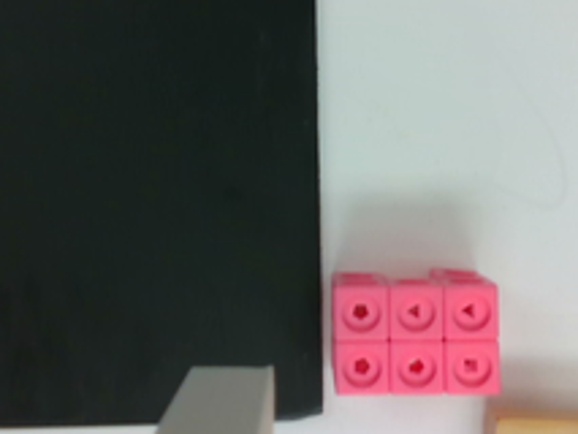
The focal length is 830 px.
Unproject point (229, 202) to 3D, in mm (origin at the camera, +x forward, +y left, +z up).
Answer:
(317, 23, 6)

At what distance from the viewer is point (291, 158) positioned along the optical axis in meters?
0.316

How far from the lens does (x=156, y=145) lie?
31.7 cm

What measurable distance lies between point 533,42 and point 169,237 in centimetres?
15.8

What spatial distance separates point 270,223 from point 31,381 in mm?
107

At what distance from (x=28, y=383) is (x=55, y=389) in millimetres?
10

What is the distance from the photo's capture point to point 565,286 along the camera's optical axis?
0.319 meters

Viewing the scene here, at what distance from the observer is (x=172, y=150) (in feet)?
1.039

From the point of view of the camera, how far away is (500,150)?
317 mm

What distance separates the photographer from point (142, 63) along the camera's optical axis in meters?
0.315

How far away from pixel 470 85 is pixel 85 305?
0.555 ft

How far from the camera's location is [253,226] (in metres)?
0.317

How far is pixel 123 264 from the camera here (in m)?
0.320

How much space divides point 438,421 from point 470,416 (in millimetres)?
13

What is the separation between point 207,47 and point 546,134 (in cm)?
13.4

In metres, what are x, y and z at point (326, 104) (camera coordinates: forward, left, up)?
(0.317, -0.015, 0.043)

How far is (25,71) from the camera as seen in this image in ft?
1.034

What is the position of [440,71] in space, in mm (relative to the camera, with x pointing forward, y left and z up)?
(316, -58, 56)
